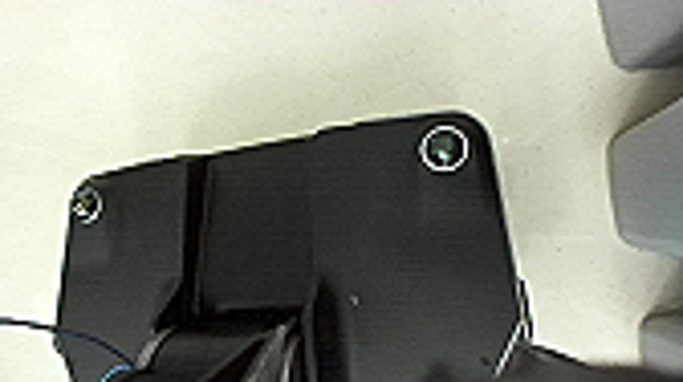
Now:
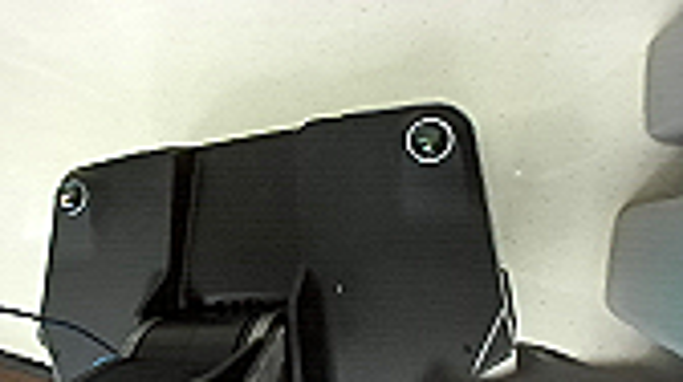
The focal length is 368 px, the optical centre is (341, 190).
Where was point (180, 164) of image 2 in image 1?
[193, 173]
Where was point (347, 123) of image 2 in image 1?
[361, 132]
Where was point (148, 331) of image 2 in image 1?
[164, 339]
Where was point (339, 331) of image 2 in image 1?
[355, 343]
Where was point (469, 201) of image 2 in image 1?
[485, 211]
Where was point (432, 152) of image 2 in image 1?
[448, 160]
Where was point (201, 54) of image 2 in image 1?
[210, 60]
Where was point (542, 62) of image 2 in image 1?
[555, 65]
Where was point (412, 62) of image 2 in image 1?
[422, 67]
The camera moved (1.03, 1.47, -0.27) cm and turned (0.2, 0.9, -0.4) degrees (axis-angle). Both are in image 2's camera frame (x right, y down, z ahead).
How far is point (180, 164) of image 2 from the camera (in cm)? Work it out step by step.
Match in image 1: (193, 173)
Lens distortion: small
Without the rotation = (193, 173) rotated by (-0.2, -0.9, 0.4) degrees = (186, 173)
Disparity in y = 173 - 164 = 9 px, too small to triangulate
Depth by eye: about 54.9 cm
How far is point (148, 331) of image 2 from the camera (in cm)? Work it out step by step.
Match in image 1: (164, 339)
Lens distortion: small
Without the rotation = (164, 339) rotated by (-0.2, -0.9, 0.4) degrees = (156, 340)
Disparity in y = 340 - 331 = 9 px, too small to triangulate
Depth by eye: about 41.1 cm
